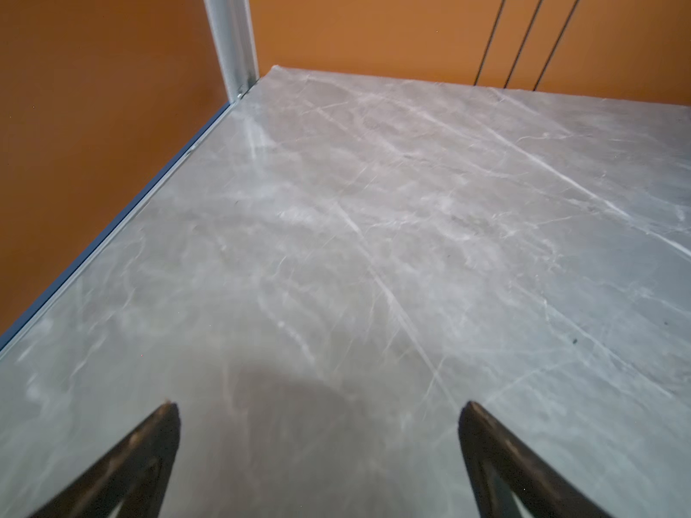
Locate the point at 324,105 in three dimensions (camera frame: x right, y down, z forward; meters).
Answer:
(-0.028, -0.179, 0.358)

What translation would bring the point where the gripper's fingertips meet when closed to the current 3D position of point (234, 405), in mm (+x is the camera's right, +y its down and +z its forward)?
(-51, 24, 57)

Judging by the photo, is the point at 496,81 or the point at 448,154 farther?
the point at 496,81

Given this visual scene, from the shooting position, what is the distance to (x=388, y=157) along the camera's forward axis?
294 millimetres

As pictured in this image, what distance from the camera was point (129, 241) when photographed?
21.6 cm

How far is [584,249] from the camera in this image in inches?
9.02

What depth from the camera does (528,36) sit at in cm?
36.4

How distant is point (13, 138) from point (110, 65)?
0.10 metres

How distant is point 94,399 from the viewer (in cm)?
14.9

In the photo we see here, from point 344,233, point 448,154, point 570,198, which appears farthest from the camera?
point 448,154

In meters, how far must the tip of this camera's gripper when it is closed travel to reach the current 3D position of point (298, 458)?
0.06

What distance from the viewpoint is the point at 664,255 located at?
0.23 metres

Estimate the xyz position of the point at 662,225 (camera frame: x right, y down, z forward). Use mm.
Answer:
(244, -24, 247)

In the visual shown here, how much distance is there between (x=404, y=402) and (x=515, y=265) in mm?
126

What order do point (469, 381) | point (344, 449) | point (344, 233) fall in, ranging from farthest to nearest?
point (344, 233), point (469, 381), point (344, 449)

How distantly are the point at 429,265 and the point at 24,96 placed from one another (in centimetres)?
29.9

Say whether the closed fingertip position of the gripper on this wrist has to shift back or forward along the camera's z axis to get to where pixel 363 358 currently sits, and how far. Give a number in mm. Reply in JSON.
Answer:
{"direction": "forward", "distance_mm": 76}

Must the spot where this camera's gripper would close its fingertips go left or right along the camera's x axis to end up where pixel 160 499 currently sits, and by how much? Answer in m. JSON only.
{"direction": "left", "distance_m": 0.042}

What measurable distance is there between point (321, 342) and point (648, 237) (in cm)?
25.7

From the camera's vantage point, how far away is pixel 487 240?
231 mm

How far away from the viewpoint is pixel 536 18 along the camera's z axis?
13.84 inches

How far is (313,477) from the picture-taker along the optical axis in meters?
0.14

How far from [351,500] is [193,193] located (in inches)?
9.54

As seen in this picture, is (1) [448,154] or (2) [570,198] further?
(1) [448,154]

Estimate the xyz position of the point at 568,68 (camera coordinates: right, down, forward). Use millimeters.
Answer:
(273, -220, 379)

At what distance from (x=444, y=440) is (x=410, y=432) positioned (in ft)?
0.05

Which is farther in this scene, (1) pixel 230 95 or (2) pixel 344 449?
(1) pixel 230 95
